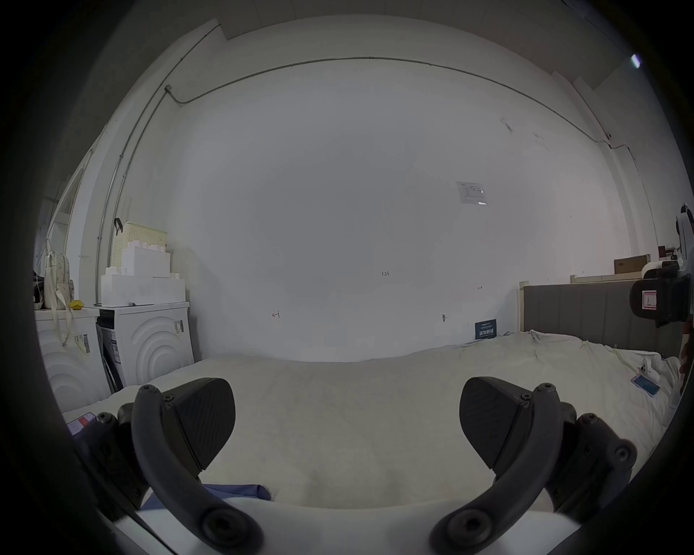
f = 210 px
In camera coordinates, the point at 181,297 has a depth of 1.042 m.
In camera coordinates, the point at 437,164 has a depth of 1.172 m.
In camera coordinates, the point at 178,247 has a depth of 1.197 m.
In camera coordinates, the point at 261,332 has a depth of 1.143 m.
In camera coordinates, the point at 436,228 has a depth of 1.150 m.
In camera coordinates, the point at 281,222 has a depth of 1.177 m.
